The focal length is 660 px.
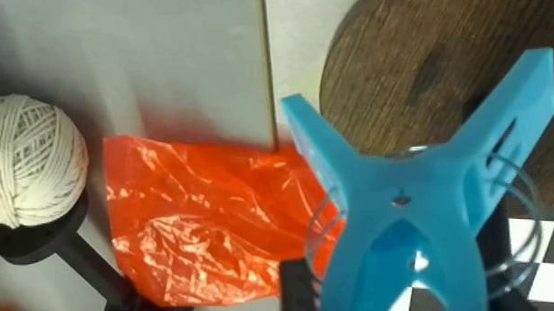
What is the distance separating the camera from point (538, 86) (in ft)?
0.584

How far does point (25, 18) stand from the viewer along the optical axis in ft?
1.227

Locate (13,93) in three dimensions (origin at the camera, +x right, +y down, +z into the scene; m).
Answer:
(-0.163, -0.038, 0.413)

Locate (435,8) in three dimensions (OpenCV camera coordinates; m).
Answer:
(0.075, -0.069, 0.322)

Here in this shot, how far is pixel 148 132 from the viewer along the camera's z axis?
0.416 m

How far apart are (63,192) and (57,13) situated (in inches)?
3.98

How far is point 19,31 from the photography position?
0.381 metres

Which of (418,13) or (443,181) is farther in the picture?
(418,13)

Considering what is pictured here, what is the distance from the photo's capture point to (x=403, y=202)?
0.152 metres

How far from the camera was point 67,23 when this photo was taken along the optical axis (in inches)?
14.62

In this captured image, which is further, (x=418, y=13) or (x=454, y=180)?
(x=418, y=13)

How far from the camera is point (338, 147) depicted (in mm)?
175

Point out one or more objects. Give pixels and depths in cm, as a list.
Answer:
- blue peg [396,179]: 15.6 cm

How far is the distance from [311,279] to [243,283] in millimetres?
318

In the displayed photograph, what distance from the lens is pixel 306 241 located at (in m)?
0.414

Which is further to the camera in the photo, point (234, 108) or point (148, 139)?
point (148, 139)

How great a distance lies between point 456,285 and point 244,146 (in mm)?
281

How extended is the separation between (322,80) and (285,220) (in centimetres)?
10.5
